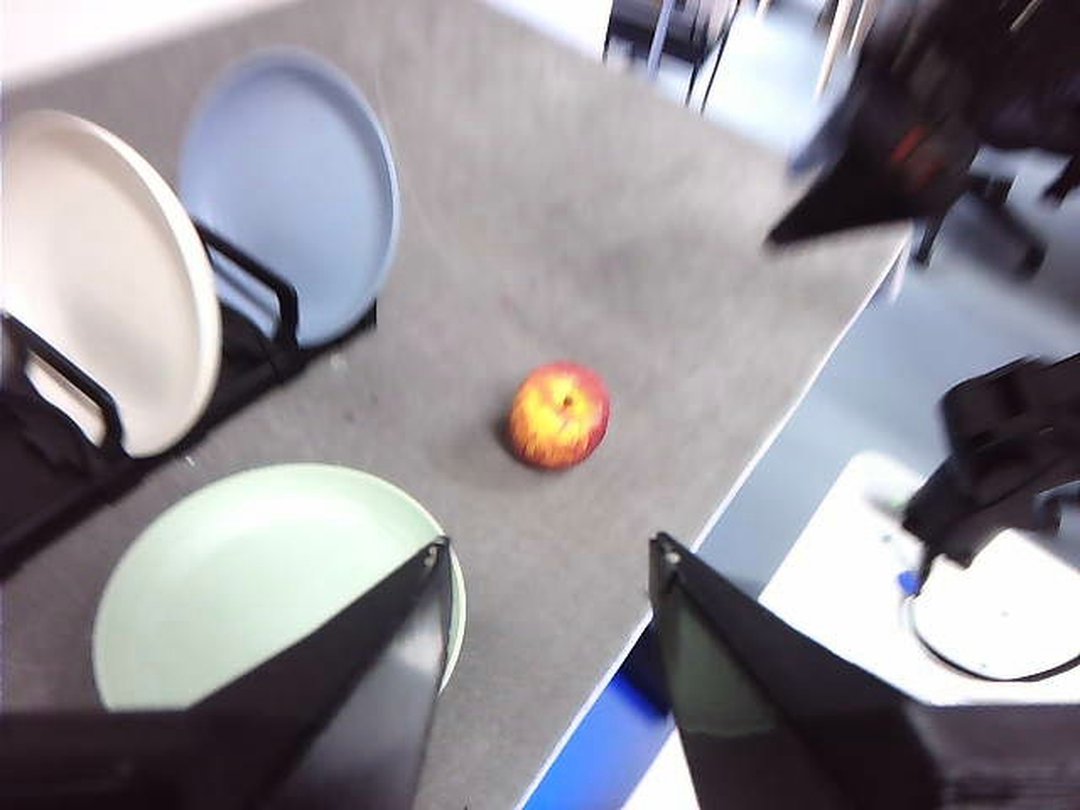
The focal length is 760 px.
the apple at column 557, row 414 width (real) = 0.07 metres
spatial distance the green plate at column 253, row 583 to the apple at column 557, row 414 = 0.22 metres
